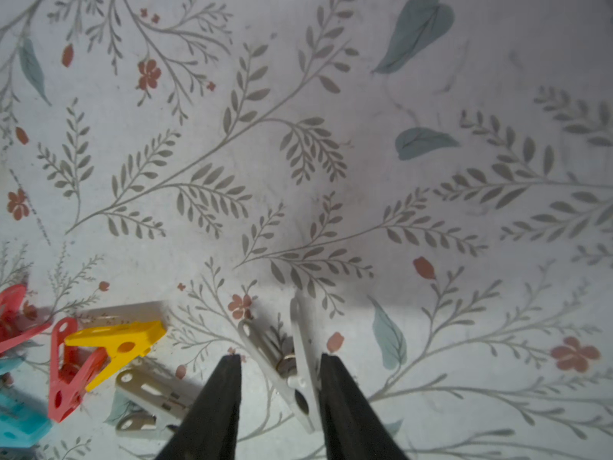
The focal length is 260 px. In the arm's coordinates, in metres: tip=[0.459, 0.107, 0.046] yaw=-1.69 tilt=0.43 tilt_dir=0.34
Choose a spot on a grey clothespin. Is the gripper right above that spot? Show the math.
Grey clothespin: pixel (166, 404)
Where the gripper would land: (290, 341)
Gap right in the picture ≈ -0.066 m
Gap up in the picture ≈ -0.040 m
Picture right, in the arm's axes = (cos(yaw), sin(yaw)) = (cos(-1.69), sin(-1.69)) = (-0.119, -0.993)
Picture up, in the arm's axes = (-sin(yaw), cos(yaw)) = (0.993, -0.119)
Move = gap right × picture right + gap up × picture up = -0.066 × (-0.119, -0.993) + (-0.040) × (0.993, -0.119) = (-0.032, 0.070) m
Target = tip + move = (0.459, 0.107) + (-0.032, 0.070) = (0.427, 0.177) m
Length of the move = √((-0.032)² + 0.070²) = 0.077 m
Lined up (within 0.02 m)? 0.077 ≥ 0.02, so no
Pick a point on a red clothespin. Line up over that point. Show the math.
Red clothespin: pixel (0, 336)
Where the gripper would land: (290, 341)
Gap right in the picture ≈ -0.175 m
Gap up in the picture ≈ -0.016 m
Picture right, in the arm's axes = (cos(yaw), sin(yaw)) = (cos(-1.69), sin(-1.69)) = (-0.119, -0.993)
Picture up, in the arm's axes = (-sin(yaw), cos(yaw)) = (0.993, -0.119)
Move = gap right × picture right + gap up × picture up = -0.175 × (-0.119, -0.993) + (-0.016) × (0.993, -0.119) = (0.005, 0.176) m
Target = tip + move = (0.459, 0.107) + (0.005, 0.176) = (0.464, 0.283) m
Length of the move = √(0.005² + 0.176²) = 0.176 m
Lined up before moving (within 0.02 m)? 0.176 ≥ 0.02, so no
